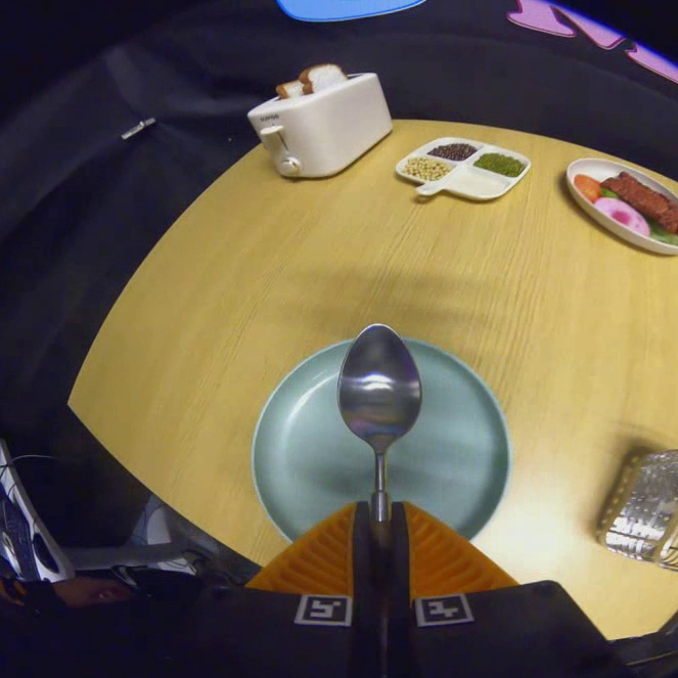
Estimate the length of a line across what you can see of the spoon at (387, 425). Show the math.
True size ~ 3.1 cm
Edge pixels: (347, 425), (413, 425)
Size in the image = 413 - 347 = 66 px
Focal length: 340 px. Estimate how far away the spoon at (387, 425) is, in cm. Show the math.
Distance from the camera = focal length * true size / size in the image = 340 * 3.1 / 66 = 16.0 cm
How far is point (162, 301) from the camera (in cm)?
39.9
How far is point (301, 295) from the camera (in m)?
0.343
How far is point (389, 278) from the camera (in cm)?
32.9
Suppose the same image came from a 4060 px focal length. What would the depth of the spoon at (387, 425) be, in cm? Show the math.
Distance from the camera = focal length * true size / size in the image = 4060 * 3.1 / 66 = 190.7 cm
